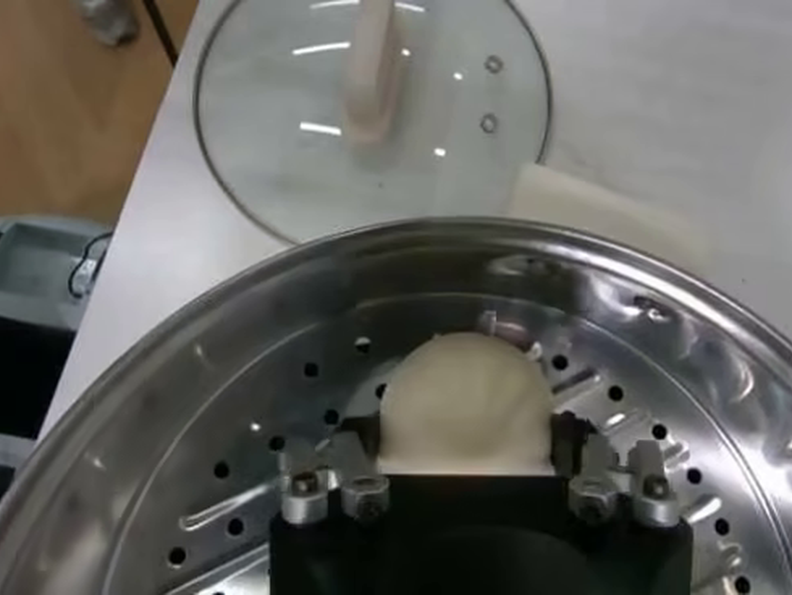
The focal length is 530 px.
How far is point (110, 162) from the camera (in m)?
1.271
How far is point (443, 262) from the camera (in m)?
0.248
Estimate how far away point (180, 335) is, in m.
0.218
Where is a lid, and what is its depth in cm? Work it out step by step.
Pixel: (319, 183)
Edge pixels: (196, 120), (548, 120)
Span in the image = 548 - 196 = 352 px
True span ≈ 28.2 cm
Depth = focal length * true span / span in the image = 530 * 28.2 / 352 = 42.5 cm
